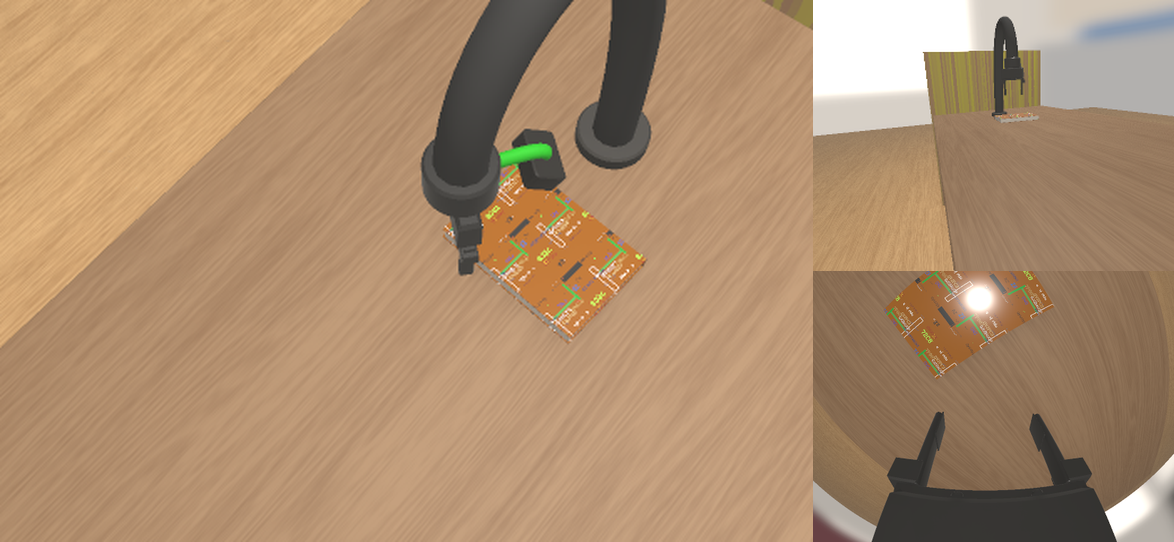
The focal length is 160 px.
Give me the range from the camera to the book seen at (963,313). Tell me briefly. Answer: About 17.5 cm.
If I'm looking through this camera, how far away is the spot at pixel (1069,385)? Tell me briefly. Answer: 25.6 cm.
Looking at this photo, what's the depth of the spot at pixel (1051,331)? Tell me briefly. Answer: Estimated at 21.2 cm.
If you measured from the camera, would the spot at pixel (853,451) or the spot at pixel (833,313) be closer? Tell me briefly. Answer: That would be the spot at pixel (833,313).
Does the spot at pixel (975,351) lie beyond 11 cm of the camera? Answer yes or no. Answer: yes
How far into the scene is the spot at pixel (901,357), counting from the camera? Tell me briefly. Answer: 21.0 cm from the camera.
